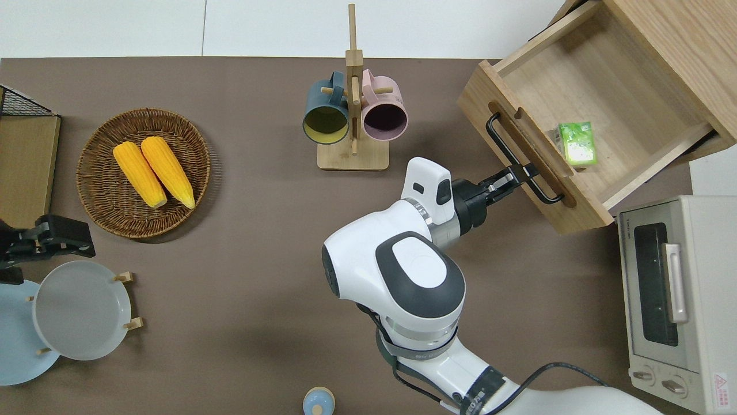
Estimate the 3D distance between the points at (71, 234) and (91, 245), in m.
0.067
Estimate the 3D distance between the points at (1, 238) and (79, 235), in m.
0.079
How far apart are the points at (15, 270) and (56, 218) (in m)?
0.141
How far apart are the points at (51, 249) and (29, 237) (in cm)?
3.5
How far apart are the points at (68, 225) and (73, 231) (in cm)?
0.8
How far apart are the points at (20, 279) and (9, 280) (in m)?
0.016
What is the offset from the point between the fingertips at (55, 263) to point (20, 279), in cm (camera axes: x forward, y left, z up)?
-1.0, 3.7, -2.0
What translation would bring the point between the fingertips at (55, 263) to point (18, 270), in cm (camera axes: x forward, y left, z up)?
-0.7, 4.2, -0.8
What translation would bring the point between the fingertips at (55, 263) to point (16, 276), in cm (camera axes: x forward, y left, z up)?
-1.4, 3.9, -1.6
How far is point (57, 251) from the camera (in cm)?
46.2
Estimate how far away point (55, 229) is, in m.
0.434
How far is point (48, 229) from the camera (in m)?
0.427
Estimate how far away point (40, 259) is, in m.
0.453
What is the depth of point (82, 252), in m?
0.498
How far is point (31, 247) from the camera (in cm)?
43.5
